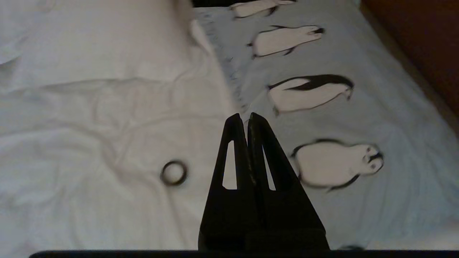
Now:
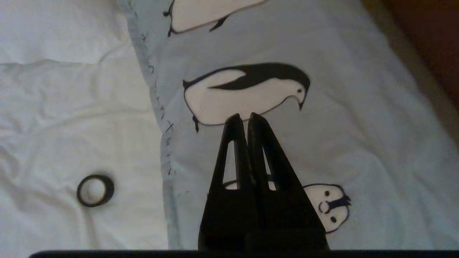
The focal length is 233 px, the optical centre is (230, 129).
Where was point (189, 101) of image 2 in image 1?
[271, 98]
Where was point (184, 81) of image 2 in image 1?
[267, 85]
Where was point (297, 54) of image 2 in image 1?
[343, 69]
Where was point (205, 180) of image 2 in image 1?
[285, 145]
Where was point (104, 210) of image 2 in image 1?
[180, 188]
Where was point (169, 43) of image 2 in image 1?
[253, 62]
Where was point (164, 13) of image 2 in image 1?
[248, 45]
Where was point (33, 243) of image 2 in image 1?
[129, 209]
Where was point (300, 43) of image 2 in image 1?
[345, 63]
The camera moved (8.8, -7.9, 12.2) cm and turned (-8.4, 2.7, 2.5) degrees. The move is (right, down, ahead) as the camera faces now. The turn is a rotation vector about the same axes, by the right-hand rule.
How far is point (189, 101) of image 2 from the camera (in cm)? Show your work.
Same point in image 1: (271, 98)
Lens distortion: small
Without the rotation = (271, 98) rotated by (8.4, -2.7, -2.5) degrees = (259, 61)
Parallax in x = 259 - 189 = 70 px
Pixels from centre = 259 - 230 = 29 px
Depth = (focal length × move right - pixels from centre × move ahead) / parallax = (233 × 8.8 - 29 × 12.2) / 70 = (2050.4 - 353.8) / 70 = 1696.6 / 70 = 24.2 cm
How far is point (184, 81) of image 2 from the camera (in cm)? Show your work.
Same point in image 1: (267, 85)
Lens distortion: small
Without the rotation = (267, 85) rotated by (8.4, -2.7, -2.5) degrees = (254, 47)
Parallax in x = 254 - 184 = 70 px
Pixels from centre = 254 - 230 = 24 px
Depth = (focal length × move right - pixels from centre × move ahead) / parallax = (233 × 8.8 - 24 × 12.2) / 70 = (2050.4 - 292.8) / 70 = 1757.6 / 70 = 25.1 cm
